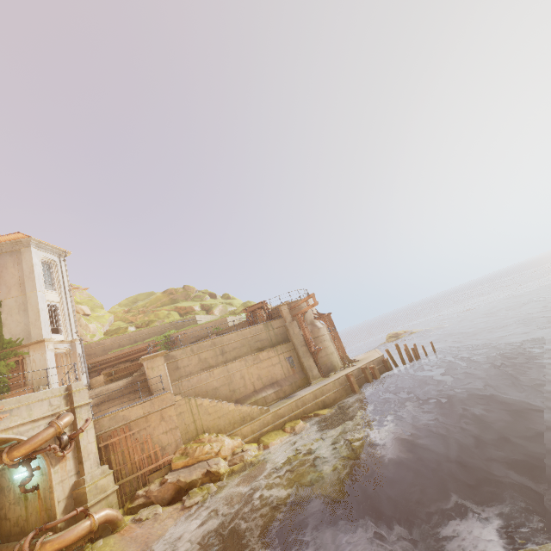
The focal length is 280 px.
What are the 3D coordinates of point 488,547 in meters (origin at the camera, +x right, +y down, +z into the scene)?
(4.79, 6.10, 6.19)

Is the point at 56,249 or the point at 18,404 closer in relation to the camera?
the point at 18,404

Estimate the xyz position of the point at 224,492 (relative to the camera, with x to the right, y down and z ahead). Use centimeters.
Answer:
(-233, 985, 1253)

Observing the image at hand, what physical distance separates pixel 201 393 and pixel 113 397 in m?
5.28

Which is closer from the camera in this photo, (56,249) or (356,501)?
(356,501)

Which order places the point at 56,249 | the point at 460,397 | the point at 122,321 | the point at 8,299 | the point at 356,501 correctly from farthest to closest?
the point at 122,321 > the point at 56,249 > the point at 8,299 > the point at 460,397 > the point at 356,501

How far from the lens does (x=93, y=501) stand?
37.4 feet

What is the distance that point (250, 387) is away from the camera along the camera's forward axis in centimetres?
2023

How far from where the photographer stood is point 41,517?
11.2 meters

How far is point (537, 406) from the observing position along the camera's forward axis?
11.3 metres

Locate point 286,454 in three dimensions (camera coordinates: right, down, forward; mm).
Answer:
(616, 10218, 15758)

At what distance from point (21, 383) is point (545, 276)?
9547cm

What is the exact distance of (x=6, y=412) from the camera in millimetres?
10797

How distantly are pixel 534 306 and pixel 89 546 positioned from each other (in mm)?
45920

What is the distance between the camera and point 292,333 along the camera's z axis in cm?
2344

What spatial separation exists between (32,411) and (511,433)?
18.9 metres

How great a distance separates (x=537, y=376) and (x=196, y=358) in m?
19.8

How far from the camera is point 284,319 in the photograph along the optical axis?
79.0 feet

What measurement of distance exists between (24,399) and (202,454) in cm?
840

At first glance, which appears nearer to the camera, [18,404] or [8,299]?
[18,404]

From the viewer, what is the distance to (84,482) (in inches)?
457

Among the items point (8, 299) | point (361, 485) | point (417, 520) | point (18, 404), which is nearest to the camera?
point (417, 520)

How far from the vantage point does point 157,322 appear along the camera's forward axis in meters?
31.6
